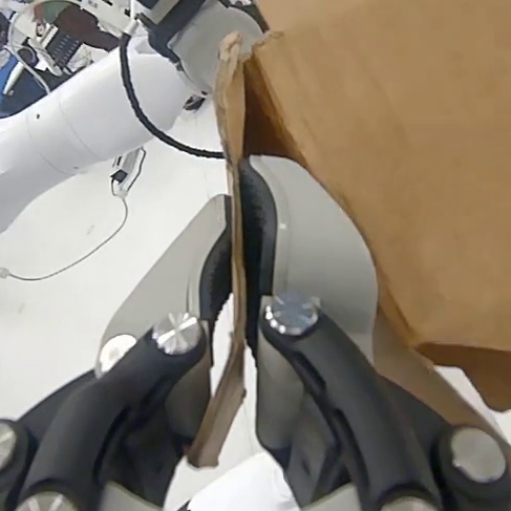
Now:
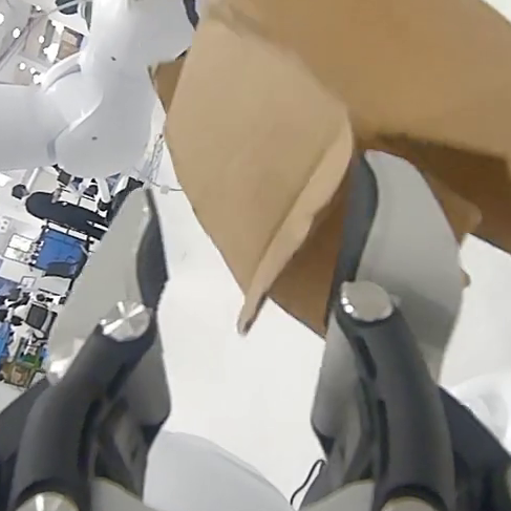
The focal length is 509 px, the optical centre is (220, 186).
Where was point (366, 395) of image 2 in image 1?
on the gripper
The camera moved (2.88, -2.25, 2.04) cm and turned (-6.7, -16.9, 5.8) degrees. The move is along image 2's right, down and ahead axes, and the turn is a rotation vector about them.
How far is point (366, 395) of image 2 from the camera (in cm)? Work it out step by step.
Same point in image 1: it moves with the camera, so can't triangulate
Depth by eye ~ 7.3 cm
